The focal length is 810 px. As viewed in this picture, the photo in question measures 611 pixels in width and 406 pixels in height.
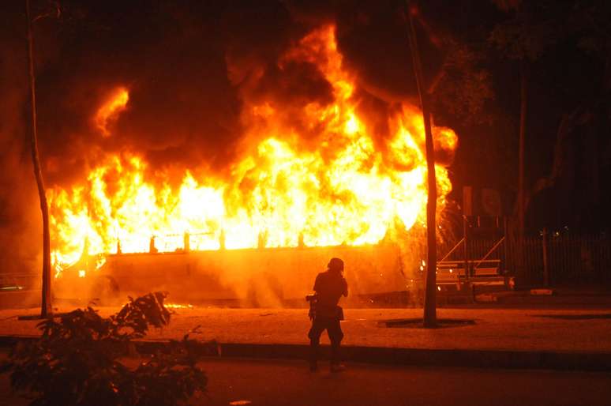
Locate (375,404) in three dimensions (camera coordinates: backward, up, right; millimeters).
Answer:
(-8305, -2057, 713)

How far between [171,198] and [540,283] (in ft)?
45.5

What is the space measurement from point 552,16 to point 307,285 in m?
9.68

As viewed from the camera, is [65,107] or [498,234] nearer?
[65,107]

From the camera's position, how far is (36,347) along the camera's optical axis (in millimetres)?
5266

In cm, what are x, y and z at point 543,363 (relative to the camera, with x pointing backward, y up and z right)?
(-1049, -207, 307)

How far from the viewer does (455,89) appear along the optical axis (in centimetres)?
2548

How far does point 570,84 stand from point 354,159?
13664 millimetres

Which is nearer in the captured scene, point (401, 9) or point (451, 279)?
point (401, 9)

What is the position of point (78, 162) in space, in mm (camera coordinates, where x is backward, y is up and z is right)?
(-27062, 1351, -7544)

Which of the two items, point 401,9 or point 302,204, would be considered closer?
point 401,9

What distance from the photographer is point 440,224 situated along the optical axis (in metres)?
28.7

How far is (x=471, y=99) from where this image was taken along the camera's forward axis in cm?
2478

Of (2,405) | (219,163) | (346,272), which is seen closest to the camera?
(2,405)

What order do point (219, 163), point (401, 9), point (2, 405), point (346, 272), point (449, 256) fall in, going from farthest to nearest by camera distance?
point (449, 256) → point (219, 163) → point (346, 272) → point (401, 9) → point (2, 405)

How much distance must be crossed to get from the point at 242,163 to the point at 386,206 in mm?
4574

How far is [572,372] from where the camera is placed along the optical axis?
400 inches

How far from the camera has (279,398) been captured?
29.2 ft

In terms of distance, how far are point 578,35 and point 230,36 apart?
11.6 m

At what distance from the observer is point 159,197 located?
2500 centimetres

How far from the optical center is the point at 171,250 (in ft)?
75.8

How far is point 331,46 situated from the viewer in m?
22.4

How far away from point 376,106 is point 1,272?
69.8 feet
